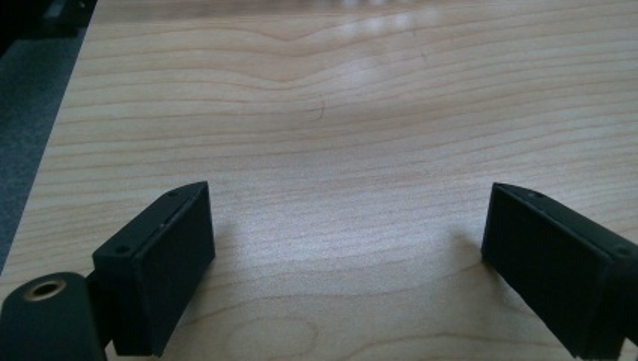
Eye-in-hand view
<question>I want to know how far the spot at [280, 300] is from the camera. (Unit: centimetres) Just the number.</question>
<answer>9.6</answer>
<question>I want to know how far the spot at [125, 80] is from the camera. (Unit: centimetres) Just the number.</question>
<answer>13.6</answer>
<question>Find the distance between the spot at [589, 68] and the spot at [312, 298]. (Unit: centimetres) Just the number.</question>
<answer>14.9</answer>
